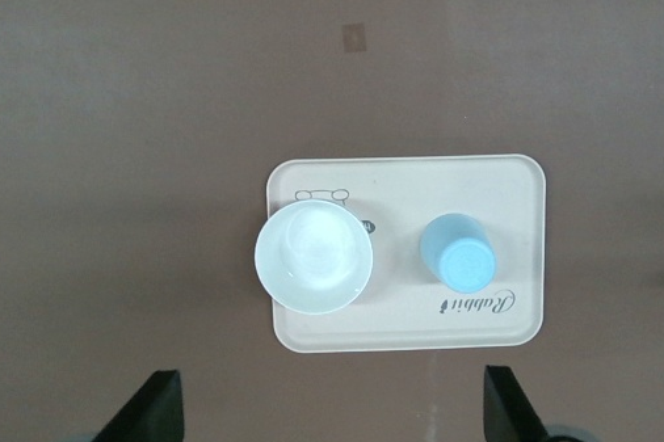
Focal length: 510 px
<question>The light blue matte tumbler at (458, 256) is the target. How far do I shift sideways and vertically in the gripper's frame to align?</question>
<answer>Right by 9.7 cm / down by 3.6 cm</answer>
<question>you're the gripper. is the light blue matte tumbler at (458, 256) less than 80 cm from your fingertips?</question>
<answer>Yes</answer>
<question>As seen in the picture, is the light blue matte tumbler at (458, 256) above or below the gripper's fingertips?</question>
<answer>Above</answer>
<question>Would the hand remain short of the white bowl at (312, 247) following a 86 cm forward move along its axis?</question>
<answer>No</answer>
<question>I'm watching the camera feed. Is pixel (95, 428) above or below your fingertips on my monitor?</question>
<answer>Below</answer>
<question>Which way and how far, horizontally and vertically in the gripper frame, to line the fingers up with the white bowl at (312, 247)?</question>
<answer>Left by 5.0 cm / down by 4.0 cm</answer>
